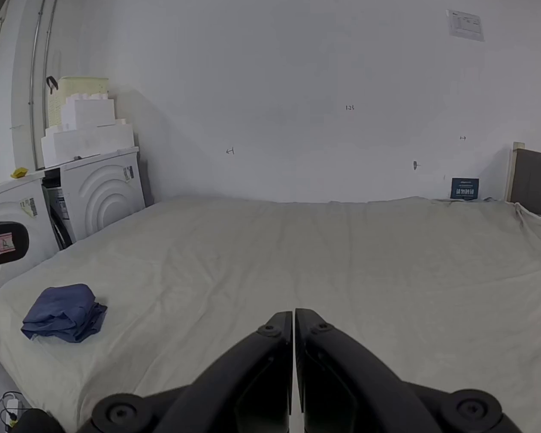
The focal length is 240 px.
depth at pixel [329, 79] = 1048 millimeters.
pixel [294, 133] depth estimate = 1189 millimeters.
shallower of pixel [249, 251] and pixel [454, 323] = Pixel [454, 323].
